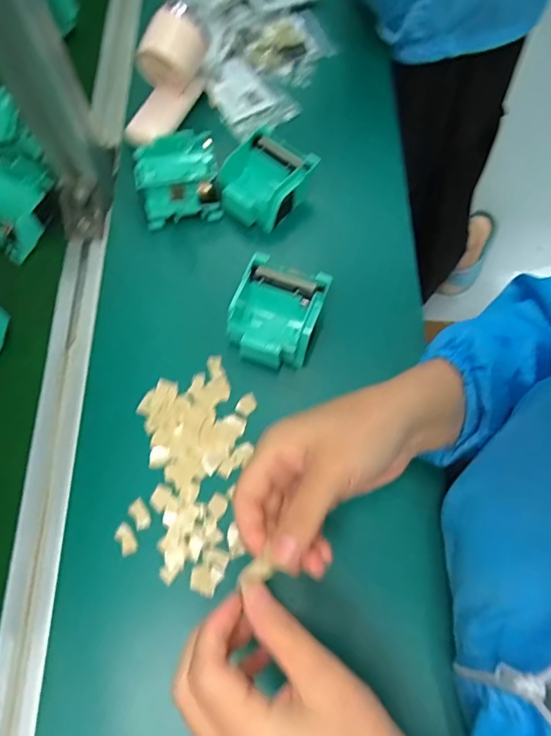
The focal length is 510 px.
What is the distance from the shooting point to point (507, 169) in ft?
3.202

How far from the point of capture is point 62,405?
16.99 inches

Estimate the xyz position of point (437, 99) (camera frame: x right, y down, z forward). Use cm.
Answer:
(21.9, -36.2, 68.5)

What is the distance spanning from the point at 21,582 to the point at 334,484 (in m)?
0.262

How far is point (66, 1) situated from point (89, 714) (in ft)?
2.259

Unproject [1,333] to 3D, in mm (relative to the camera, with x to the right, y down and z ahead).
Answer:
(-235, -29, 436)

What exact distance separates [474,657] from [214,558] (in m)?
0.186

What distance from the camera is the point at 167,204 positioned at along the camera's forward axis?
1.567ft

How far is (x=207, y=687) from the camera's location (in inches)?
9.49

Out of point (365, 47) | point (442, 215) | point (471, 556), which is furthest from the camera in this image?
point (442, 215)

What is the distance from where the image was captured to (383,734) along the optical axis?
0.243 m

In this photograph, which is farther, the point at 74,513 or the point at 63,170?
the point at 63,170

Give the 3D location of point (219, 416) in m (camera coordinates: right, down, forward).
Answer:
(-0.047, 0.041, 0.427)

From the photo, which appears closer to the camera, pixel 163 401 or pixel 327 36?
pixel 163 401

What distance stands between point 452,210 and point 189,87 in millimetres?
649

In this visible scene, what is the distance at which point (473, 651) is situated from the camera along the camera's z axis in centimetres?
28.4

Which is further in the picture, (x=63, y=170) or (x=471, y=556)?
(x=63, y=170)

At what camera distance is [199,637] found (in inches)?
10.21

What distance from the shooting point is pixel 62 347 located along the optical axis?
453 mm

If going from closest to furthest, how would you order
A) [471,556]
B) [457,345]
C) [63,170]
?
[471,556], [457,345], [63,170]

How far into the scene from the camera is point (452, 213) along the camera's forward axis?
39.75 inches

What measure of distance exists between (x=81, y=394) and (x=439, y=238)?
0.874 m

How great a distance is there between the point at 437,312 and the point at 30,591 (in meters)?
1.119
